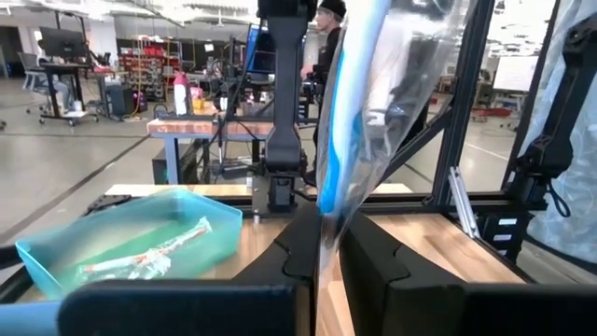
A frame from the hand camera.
### What's the depth of point x=73, y=21 in this frame?
Roughly 4.74 m.

### which one is more distant point x=98, y=219 or point x=65, y=200
Point x=65, y=200.

### Point x=359, y=118 nearer to the lens than point x=437, y=178? True or false?
True.

### Which is nearer to us in this shot, point x=114, y=119 or point x=211, y=138?
Point x=211, y=138.

